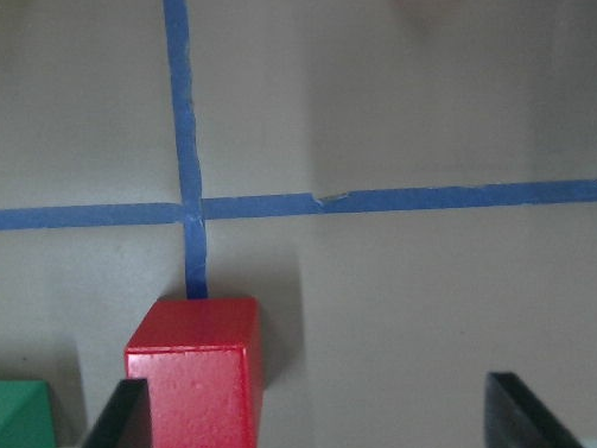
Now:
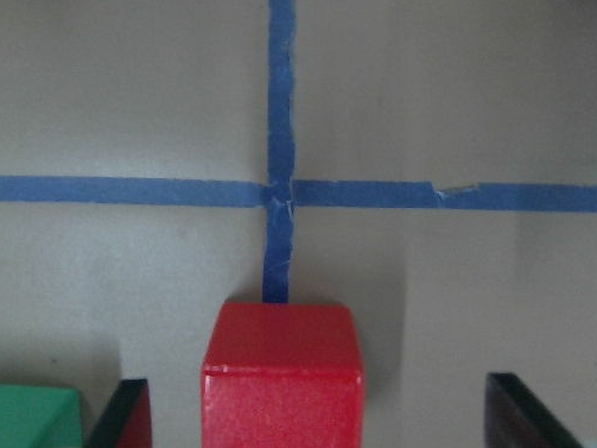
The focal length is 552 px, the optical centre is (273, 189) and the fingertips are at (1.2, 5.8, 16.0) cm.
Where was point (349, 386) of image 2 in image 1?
[238, 356]
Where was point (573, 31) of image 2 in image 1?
[409, 67]
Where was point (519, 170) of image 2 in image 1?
[380, 179]
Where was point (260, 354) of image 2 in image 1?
[172, 337]
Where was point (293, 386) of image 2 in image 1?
[196, 359]
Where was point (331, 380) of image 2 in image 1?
[224, 353]
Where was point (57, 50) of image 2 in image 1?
[7, 109]
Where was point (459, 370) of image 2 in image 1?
[352, 344]
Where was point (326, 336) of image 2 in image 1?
[229, 321]
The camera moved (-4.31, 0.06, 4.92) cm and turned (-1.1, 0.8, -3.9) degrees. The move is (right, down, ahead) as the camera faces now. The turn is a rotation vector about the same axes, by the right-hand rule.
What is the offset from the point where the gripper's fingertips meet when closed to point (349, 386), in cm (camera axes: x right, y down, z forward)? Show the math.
Same point in image 1: (238, 356)
Lens distortion: small
With the camera's turn undone = (238, 356) rotated by (1.1, -0.8, 3.9) degrees = (220, 342)
Parallax in x = 220 - 349 = -129 px
Pixels from centre = 220 - 273 = -53 px
Depth = (focal length * move right - pixels from centre * move ahead) / parallax = (552 * (-4.31) - (-53) * 4.92) / (-129) = (-2379.12 - (-260.76)) / (-129) = -2118.36 / (-129) = 16.4 cm
Right of the camera = (x - centre x) * depth / focal length = (349 - 273) * 16.4 / 552 = 2.3 cm
Down from the camera = (y - centre y) * depth / focal length = (386 - 189) * 16.4 / 552 = 5.9 cm
From the fingertips = (right, down, depth) - fingertips = (2.3, 5.9, 16.4) - (1.2, 5.8, 16.0) = (1.1, 0.1, 0.4) cm
Would closing now pinch that exact spot? yes
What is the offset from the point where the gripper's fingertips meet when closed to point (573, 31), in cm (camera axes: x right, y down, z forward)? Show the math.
Same point in image 1: (409, 67)
Lens distortion: small
With the camera's turn undone = (409, 67) rotated by (1.1, -0.8, 3.9) degrees = (410, 66)
Parallax in x = 410 - 573 = -163 px
Pixels from centre = 410 - 273 = 137 px
Depth = (focal length * move right - pixels from centre * move ahead) / parallax = (552 * (-4.31) - 137 * 4.92) / (-163) = (-2379.12 - 674.04) / (-163) = -3053.16 / (-163) = 18.7 cm
Right of the camera = (x - centre x) * depth / focal length = (573 - 273) * 18.7 / 552 = 10.2 cm
Down from the camera = (y - centre y) * depth / focal length = (31 - 189) * 18.7 / 552 = -5.4 cm
From the fingertips = (right, down, depth) - fingertips = (10.2, -5.4, 18.7) - (1.2, 5.8, 16.0) = (9.0, -11.2, 2.7) cm
Would closing now pinch that exact spot? no
